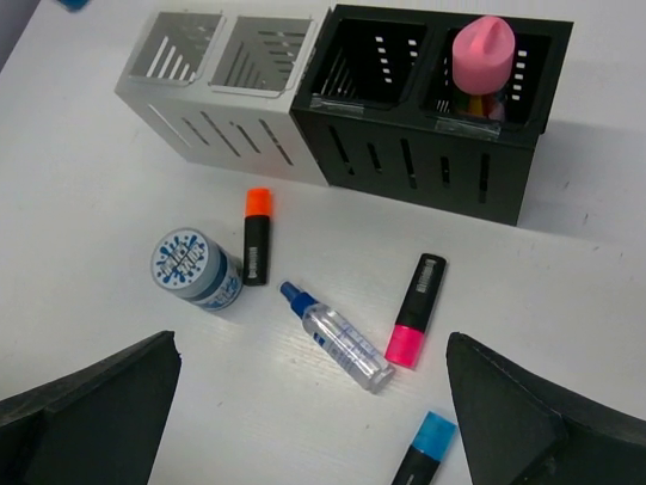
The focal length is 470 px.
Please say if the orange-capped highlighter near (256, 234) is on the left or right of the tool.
To center on the orange-capped highlighter near (256, 234), the arm must translate left.
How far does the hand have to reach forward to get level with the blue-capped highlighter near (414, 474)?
Projected onto the approach axis, the distance from the fingertips to the blue-capped highlighter near (414, 474) comes to 4.3 cm.
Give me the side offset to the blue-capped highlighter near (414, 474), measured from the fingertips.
The lateral shift required before the jaws line up with the blue-capped highlighter near (414, 474) is 7.4 cm right.
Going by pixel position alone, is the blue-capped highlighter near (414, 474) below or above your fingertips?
In the image, the blue-capped highlighter near (414, 474) is below the fingertips.
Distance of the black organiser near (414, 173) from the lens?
The estimated depth of the black organiser from the camera is 39.9 cm.
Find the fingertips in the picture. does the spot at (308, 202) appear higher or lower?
The spot at (308, 202) is higher in the picture.
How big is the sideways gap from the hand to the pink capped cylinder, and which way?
The side offset from the fingertips to the pink capped cylinder works out to 10.9 cm right.
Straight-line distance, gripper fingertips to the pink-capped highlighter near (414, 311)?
From the fingertips, the distance to the pink-capped highlighter near (414, 311) comes to 27.5 cm.
